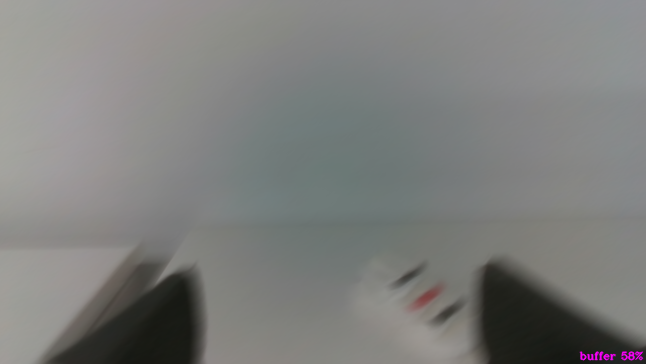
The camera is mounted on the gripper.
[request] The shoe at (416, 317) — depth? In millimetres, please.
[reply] 397
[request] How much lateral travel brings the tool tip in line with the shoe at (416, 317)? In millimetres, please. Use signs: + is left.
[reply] -76
